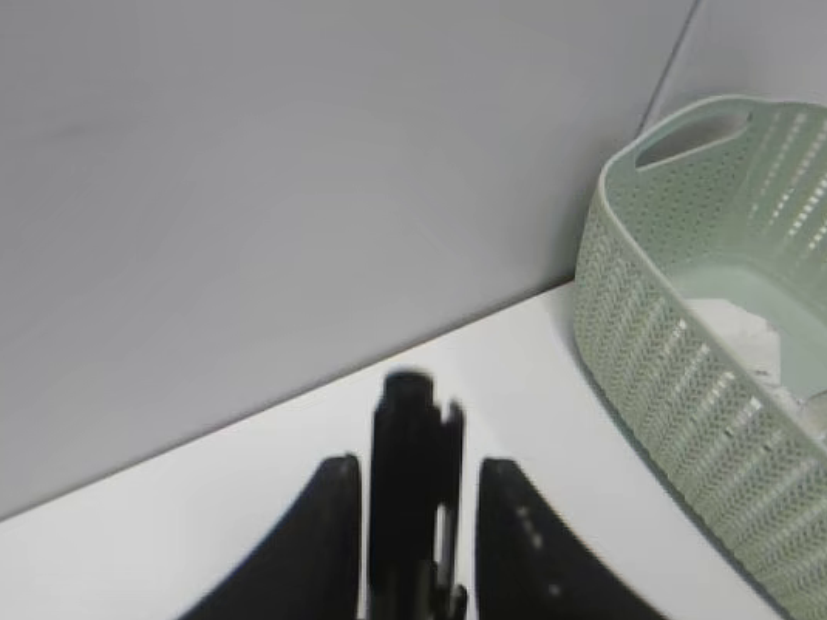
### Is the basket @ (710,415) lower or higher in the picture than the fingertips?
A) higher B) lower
A

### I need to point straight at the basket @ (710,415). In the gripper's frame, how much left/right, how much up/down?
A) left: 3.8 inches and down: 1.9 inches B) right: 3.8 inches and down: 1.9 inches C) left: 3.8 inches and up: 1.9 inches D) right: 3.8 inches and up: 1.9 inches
B

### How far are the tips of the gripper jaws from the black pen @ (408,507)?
0.4 inches

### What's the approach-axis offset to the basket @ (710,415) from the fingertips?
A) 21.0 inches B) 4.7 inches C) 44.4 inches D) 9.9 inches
B

